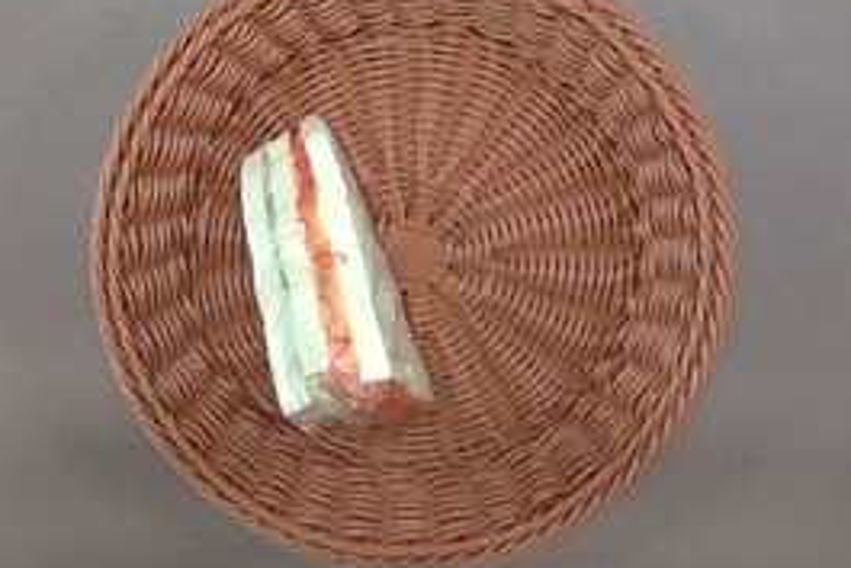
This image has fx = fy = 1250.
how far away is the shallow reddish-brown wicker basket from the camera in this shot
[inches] 23.7
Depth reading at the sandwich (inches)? 20.7
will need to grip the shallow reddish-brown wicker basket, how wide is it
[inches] 11.5
